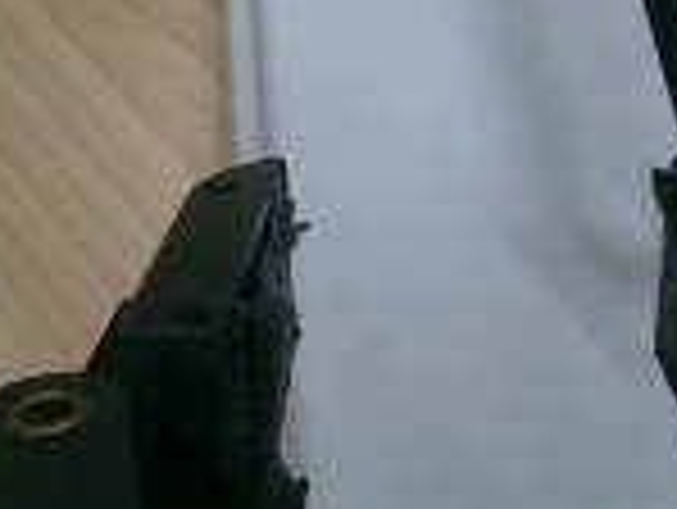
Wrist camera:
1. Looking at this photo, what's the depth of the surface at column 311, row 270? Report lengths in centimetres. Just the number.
18.4
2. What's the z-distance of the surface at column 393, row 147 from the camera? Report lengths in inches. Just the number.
7.8
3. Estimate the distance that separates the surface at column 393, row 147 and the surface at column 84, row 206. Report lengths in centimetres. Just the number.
6.6
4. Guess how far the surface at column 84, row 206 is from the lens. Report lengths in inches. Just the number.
8.2
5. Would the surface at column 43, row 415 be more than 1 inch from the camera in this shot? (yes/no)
Yes.
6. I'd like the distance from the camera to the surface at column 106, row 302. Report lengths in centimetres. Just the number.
20.2
